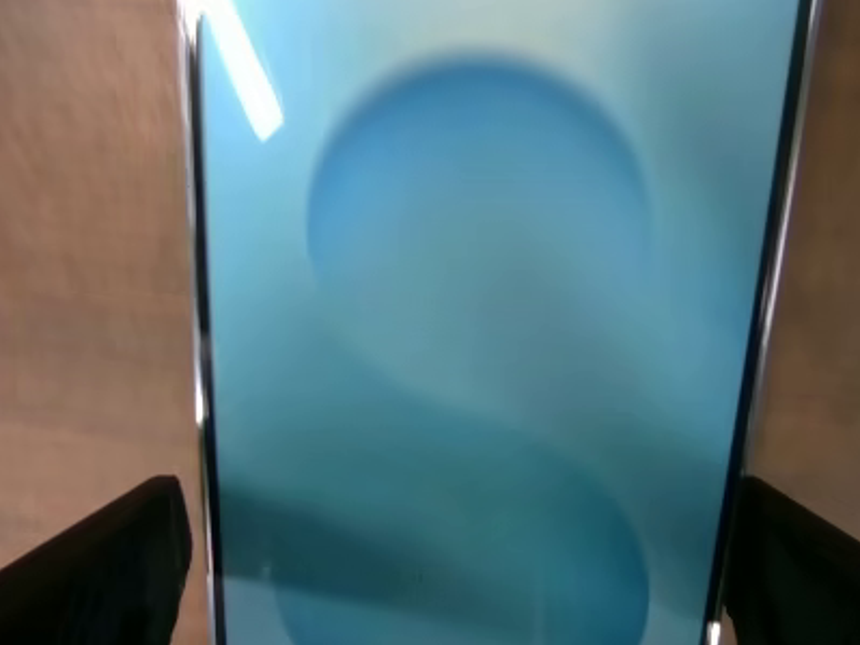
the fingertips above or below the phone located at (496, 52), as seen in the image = Below
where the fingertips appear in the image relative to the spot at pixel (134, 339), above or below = Below
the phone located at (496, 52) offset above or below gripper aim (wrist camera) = Up by 6 cm
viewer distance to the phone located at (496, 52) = 8 cm
